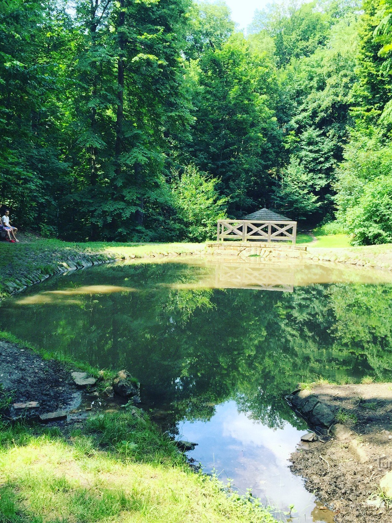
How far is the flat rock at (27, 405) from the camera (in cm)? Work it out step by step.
Edges: (12, 405), (39, 403)
Real span ≈ 30.0 cm
Span in pixels = √((39 − 12)² + (405 − 403)²) = 27 px
Focal length ≈ 400 px
Distance = focal length × real span / span in pixels = 400 × 30.0 / 27 = 444.4 cm
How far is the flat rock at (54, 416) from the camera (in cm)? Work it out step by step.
Edges: (39, 418), (67, 413)
Real span ≈ 30.0 cm
Span in pixels = √((67 − 39)² + (418 − 413)²) = 28 px
Distance = focal length × real span / span in pixels = 400 × 30.0 / 28 = 428.6 cm
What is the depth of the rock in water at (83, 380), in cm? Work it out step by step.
Edges: (72, 378), (96, 380)
Real span ≈ 32.6 cm
Span in pixels = √((96 − 72)² + (380 − 378)²) = 24 px
Distance = focal length × real span / span in pixels = 400 × 32.6 / 24 = 543.3 cm
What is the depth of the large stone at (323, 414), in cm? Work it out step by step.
Edges: (321, 402), (321, 426)
Real span ≈ 28.5 cm
Span in pixels = 426 − 402 = 24 px
Distance = focal length × real span / span in pixels = 400 × 28.5 / 24 = 475.0 cm
